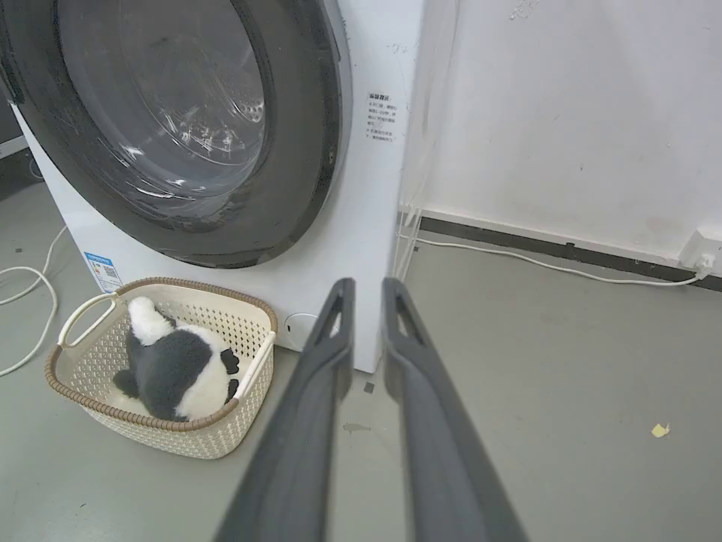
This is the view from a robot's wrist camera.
Range to the spot at pixel (2, 124) in centimeters? Roughly is fine.
102
Range to the spot at pixel (682, 433) in centimeters? Roughly is fine.
63
Range to the spot at pixel (71, 442) in centimeters? Roughly is fine.
56
Range to the spot at pixel (228, 391) in centimeters? Roughly is fine.
59
Range to the spot at pixel (244, 95) in centimeters? Roughly is fine.
45
Range to the spot at pixel (582, 321) in centimeters? Roughly is fine.
82
